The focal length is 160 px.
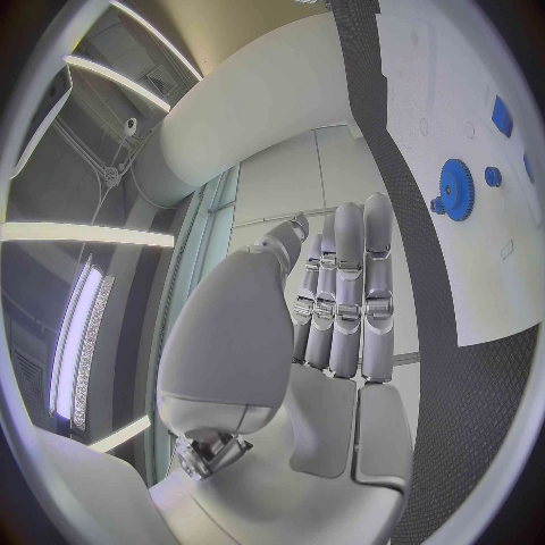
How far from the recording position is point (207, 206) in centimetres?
202.2

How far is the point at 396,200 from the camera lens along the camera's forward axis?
28.2 centimetres

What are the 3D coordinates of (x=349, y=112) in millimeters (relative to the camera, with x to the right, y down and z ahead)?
(586, -1025, 904)

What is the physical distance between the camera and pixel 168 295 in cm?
141.2

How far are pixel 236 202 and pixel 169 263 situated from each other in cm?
86.5

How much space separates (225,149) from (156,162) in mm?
746

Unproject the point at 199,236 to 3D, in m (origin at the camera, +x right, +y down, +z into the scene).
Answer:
(-1.013, -0.386, 1.887)

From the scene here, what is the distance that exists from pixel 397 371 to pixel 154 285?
2.092 m

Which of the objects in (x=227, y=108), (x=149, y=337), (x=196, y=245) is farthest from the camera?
(x=196, y=245)

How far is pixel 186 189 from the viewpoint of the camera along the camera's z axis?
1.499 meters

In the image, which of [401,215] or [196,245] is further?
[196,245]

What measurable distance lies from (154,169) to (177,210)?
0.577 meters

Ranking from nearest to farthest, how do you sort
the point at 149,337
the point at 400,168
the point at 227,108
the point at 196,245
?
the point at 400,168 < the point at 227,108 < the point at 149,337 < the point at 196,245

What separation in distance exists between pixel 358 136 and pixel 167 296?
2248 mm

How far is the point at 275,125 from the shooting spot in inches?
41.83

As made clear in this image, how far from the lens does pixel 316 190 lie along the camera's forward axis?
114.6 cm

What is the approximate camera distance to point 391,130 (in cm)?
22.0

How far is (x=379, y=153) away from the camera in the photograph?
12.50 inches

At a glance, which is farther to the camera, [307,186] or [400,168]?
[307,186]

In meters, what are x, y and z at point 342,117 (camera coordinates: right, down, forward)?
(0.546, -1.024, 0.961)

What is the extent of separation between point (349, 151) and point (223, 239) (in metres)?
1.547

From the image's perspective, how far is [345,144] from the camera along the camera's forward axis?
3.858 ft
